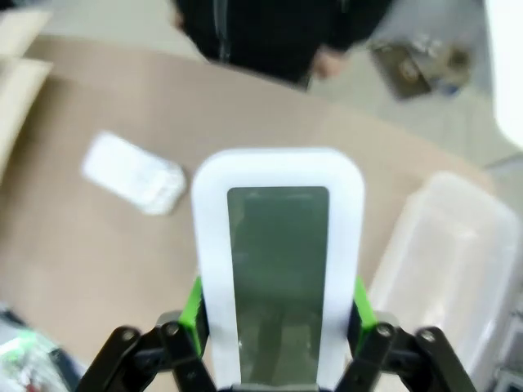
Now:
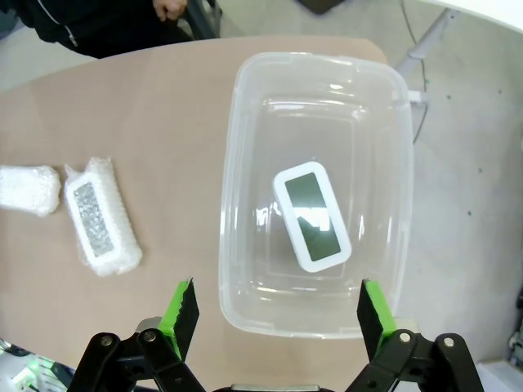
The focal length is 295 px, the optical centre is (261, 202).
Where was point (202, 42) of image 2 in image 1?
[376, 121]
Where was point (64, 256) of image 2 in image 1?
[155, 266]
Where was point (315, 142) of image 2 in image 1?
[437, 249]
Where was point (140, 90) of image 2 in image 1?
[307, 138]
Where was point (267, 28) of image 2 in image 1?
[353, 94]
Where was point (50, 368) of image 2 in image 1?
[47, 352]
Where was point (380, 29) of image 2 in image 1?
[448, 133]
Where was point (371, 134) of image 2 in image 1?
[473, 255]
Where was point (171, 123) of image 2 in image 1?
hidden
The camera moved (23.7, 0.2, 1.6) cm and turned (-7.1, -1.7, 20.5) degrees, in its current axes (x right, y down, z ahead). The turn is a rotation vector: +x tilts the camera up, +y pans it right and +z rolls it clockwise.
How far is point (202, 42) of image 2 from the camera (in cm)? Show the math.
Match in image 1: (376, 121)
Lens distortion: too large to triangulate
Depth by eye ~ 42.7 cm
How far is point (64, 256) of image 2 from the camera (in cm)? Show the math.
Match in image 1: (155, 266)
Lens distortion: too large to triangulate
Depth by eye ~ 44.4 cm
